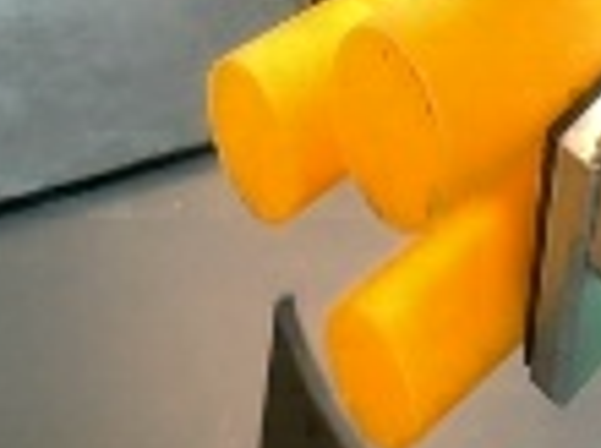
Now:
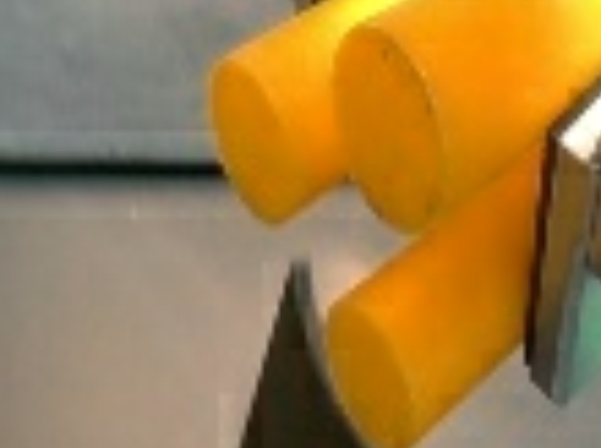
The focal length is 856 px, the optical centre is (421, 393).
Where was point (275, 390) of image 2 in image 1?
[278, 399]
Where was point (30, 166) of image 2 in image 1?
[83, 183]
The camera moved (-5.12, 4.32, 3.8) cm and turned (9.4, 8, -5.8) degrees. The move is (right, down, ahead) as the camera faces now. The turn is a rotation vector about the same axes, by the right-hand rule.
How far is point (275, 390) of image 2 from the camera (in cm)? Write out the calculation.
In image 1: (278, 399)
Lens distortion: small
Without the rotation = (278, 399) rotated by (-9.4, -8, 5.8) degrees = (141, 522)
Shift in x = 141 − 275 = -134 px
Pixels from centre = 141 − 421 = -280 px
Depth = (focal length × move right − pixels from centre × move ahead) / shift = (856 × (-5.12) − (-280) × 3.8) / (-134) = (-4382.72 − (-1064)) / (-134) = -3318.72 / (-134) = 24.8 cm
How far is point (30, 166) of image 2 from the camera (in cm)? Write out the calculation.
In image 1: (83, 183)
Lens distortion: small, but non-square pixels can throw off triangulation
Depth by eye ≈ 36.2 cm
